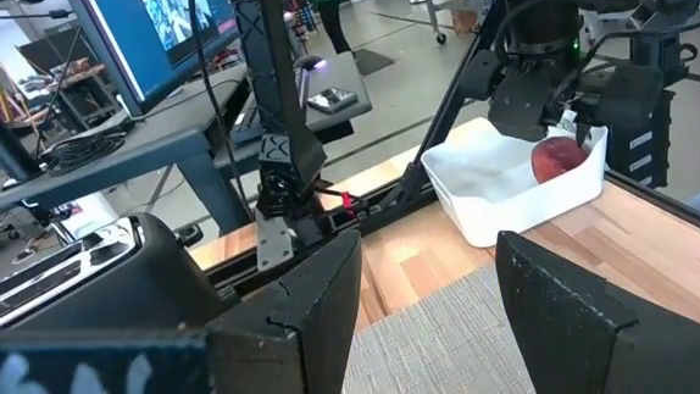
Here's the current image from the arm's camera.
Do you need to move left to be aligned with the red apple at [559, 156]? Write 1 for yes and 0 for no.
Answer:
0
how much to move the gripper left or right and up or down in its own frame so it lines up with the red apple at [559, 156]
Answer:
right by 18.4 cm and down by 8.0 cm
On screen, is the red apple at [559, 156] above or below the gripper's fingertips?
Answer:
above
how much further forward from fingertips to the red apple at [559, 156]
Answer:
35.2 cm
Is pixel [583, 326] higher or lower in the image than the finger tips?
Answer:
lower
